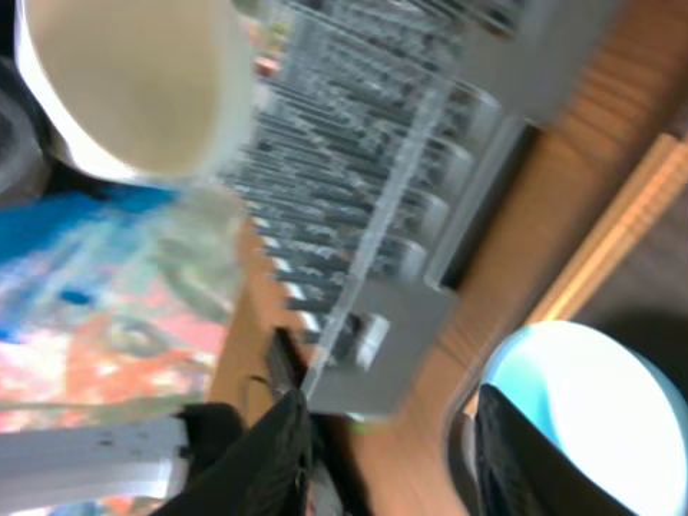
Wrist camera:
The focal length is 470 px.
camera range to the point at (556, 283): 0.31 meters.
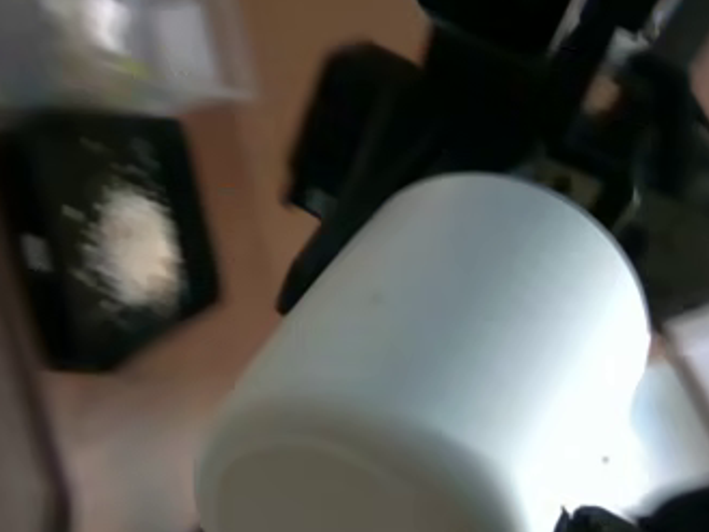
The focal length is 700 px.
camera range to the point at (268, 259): 0.99 meters.
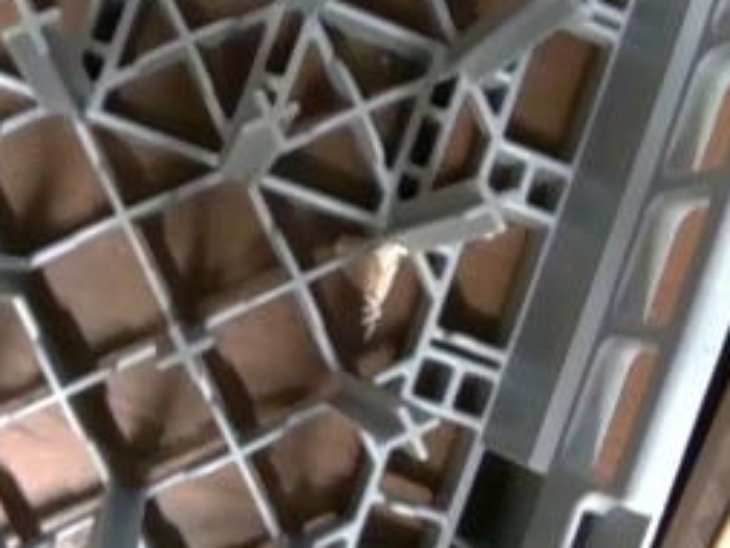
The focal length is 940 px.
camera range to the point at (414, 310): 0.31 meters.
